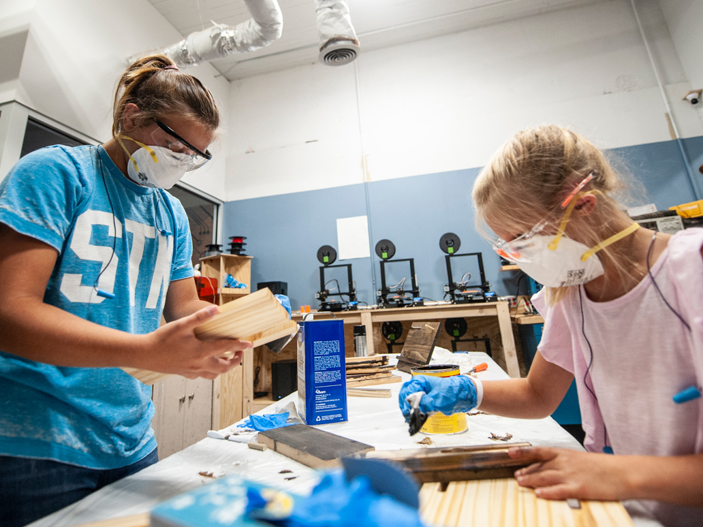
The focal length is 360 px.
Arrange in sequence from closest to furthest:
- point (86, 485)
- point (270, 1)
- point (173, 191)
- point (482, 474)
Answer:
point (482, 474) < point (86, 485) < point (270, 1) < point (173, 191)

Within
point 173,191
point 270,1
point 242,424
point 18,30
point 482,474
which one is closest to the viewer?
point 482,474

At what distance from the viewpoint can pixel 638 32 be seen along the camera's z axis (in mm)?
3569

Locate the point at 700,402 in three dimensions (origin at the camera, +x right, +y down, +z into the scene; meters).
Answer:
(0.56, 0.22, 0.59)

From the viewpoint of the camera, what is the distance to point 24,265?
1.95 ft

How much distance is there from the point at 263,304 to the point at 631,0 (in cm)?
495

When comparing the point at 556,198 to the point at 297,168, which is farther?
the point at 297,168

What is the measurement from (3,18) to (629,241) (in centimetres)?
348

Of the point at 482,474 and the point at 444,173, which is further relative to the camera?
the point at 444,173

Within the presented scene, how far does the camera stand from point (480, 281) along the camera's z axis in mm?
3373

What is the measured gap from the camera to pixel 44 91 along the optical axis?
223cm

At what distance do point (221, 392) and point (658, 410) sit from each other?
281cm

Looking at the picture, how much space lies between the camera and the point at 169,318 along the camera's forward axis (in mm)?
1040

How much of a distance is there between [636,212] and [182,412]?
3.83m

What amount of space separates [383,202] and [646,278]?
314 cm

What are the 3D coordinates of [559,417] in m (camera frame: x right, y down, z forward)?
(1.38, 1.02, 2.43)

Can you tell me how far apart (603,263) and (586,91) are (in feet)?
12.2

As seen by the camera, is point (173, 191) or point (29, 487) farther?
point (173, 191)

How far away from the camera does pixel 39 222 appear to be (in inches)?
24.6

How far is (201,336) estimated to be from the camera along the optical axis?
590 millimetres

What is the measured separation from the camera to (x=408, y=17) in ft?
12.2

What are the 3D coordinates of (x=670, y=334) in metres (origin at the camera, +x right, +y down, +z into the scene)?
(0.55, 0.12, 0.64)

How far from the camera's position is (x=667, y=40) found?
3517 millimetres
